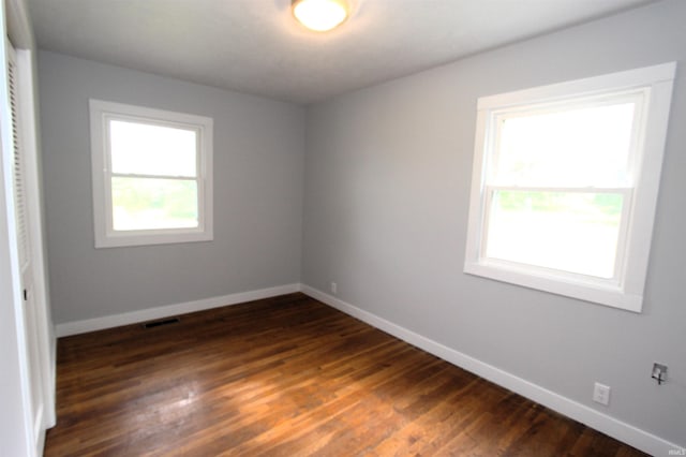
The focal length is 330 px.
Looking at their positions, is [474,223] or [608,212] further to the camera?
[474,223]

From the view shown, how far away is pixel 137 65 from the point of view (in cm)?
317

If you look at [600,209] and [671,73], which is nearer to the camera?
[671,73]

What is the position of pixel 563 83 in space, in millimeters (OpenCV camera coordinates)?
(1499, -988, 2219)

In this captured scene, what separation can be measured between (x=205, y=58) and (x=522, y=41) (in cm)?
260

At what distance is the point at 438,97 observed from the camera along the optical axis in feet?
9.64

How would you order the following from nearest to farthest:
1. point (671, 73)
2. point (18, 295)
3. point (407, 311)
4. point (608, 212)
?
point (18, 295), point (671, 73), point (608, 212), point (407, 311)

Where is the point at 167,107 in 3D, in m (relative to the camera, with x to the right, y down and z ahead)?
(-1.89, -1.30, 3.52)

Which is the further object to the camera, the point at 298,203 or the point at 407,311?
the point at 298,203

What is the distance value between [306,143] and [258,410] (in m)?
3.41

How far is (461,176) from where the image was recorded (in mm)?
2801

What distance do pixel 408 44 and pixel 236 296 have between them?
3.44 m

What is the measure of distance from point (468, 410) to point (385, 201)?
6.66ft

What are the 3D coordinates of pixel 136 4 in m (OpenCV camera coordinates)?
(-1.33, -1.44, 2.10)

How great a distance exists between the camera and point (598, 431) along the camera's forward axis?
2133 mm

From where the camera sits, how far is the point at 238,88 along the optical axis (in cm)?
380

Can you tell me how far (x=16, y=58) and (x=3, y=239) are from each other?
1.49 meters

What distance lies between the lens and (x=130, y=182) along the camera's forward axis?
3.42 m

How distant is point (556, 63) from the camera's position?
225cm

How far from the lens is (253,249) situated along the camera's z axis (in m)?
4.35

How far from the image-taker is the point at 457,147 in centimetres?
282

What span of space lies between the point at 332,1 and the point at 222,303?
11.5 ft

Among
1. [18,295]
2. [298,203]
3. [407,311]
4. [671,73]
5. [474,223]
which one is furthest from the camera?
[298,203]
